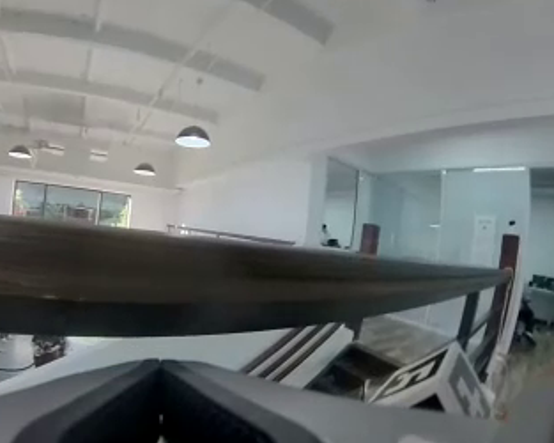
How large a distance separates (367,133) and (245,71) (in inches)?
74.21

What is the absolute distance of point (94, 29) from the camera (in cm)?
204.2

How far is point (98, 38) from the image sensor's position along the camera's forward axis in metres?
2.104

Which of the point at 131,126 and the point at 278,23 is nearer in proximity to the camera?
the point at 278,23

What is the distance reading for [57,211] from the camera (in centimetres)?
373.7

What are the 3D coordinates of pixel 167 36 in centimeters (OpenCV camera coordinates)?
(-103.3, -209.7, 248.6)

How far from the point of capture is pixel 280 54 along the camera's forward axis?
3.009 m

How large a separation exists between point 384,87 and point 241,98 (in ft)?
7.296

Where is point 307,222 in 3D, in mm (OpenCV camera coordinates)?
(326, 9, 3060)

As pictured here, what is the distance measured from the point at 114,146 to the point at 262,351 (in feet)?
15.419

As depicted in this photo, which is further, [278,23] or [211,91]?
[211,91]

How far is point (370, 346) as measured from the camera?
2.303 metres

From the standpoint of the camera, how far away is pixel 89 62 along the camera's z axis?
8.249 feet

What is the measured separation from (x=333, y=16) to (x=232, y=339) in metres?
3.000

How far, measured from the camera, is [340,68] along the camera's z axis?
2.616 meters

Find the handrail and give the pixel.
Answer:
(43, 263)

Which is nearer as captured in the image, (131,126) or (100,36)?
(100,36)

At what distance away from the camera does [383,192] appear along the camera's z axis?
418.8cm
